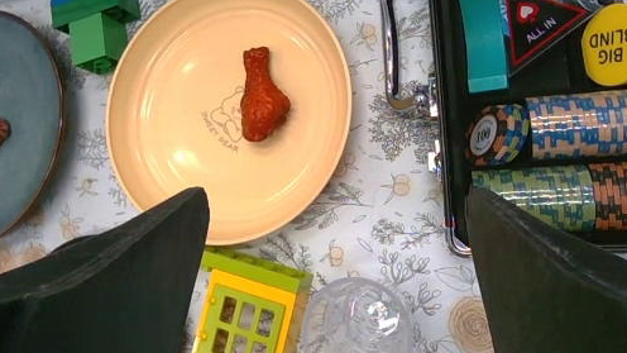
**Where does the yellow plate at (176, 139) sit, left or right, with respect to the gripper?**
left

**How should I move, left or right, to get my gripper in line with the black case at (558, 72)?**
right

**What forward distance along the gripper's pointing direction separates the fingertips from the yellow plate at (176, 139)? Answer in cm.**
17.0 cm

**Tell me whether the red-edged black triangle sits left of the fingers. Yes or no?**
no

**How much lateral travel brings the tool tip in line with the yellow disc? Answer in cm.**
16.8 cm to the right

